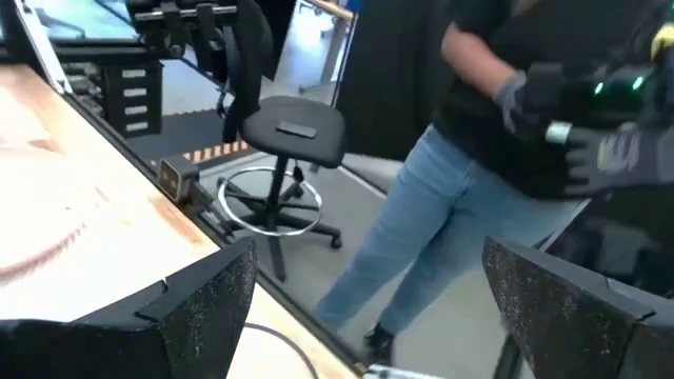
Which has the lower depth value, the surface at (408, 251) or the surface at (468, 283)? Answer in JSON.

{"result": "surface at (408, 251)"}

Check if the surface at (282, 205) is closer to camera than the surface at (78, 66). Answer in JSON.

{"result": false}

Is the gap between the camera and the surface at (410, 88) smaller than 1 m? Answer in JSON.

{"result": false}

